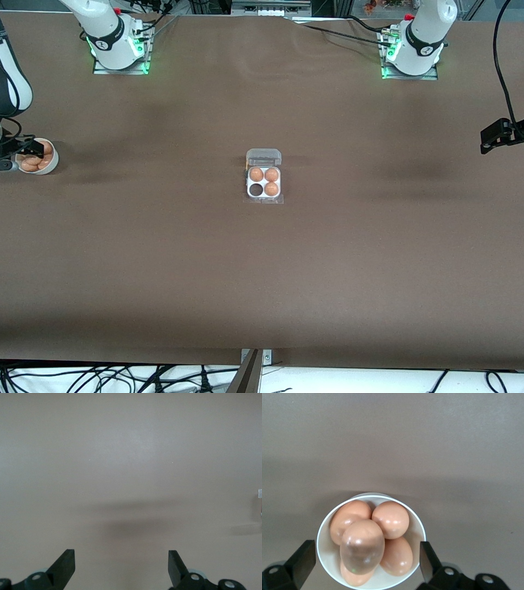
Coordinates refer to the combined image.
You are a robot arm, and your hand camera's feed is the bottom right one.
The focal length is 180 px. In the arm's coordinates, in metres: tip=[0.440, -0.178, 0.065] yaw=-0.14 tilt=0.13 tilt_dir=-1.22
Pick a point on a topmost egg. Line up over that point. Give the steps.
Topmost egg: at (362, 546)
Where the gripper would land: (369, 545)
Error right in the image ≈ -0.006 m
Error up in the image ≈ 0.000 m
Image right, in the arm's axes = (cos(yaw), sin(yaw)) = (cos(-0.14), sin(-0.14)) = (0.990, -0.140)
Image up, in the arm's axes = (-sin(yaw), cos(yaw)) = (0.140, 0.990)
Move = error right * image right + error up * image up = -0.006 * (0.990, -0.140) + 0.000 * (0.140, 0.990) = (-0.006, 0.001) m
Target = tip + move = (0.440, -0.178) + (-0.006, 0.001) = (0.434, -0.177) m
Length of the move = sqrt((-0.006)^2 + 0.001^2) = 0.006 m
Lined up already (within 0.02 m)? 0.006 < 0.02, so yes
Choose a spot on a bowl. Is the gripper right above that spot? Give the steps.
Bowl: at (327, 553)
Where the gripper would land: (369, 545)
Error right in the image ≈ -0.049 m
Error up in the image ≈ -0.034 m
Image right, in the arm's axes = (cos(yaw), sin(yaw)) = (cos(-0.14), sin(-0.14)) = (0.990, -0.140)
Image up, in the arm's axes = (-sin(yaw), cos(yaw)) = (0.140, 0.990)
Move = error right * image right + error up * image up = -0.049 * (0.990, -0.140) + (-0.034) * (0.140, 0.990) = (-0.053, -0.027) m
Target = tip + move = (0.440, -0.178) + (-0.053, -0.027) = (0.387, -0.205) m
Length of the move = sqrt((-0.053)^2 + (-0.027)^2) = 0.059 m
Lined up (within 0.02 m)? 0.059 >= 0.02, so no
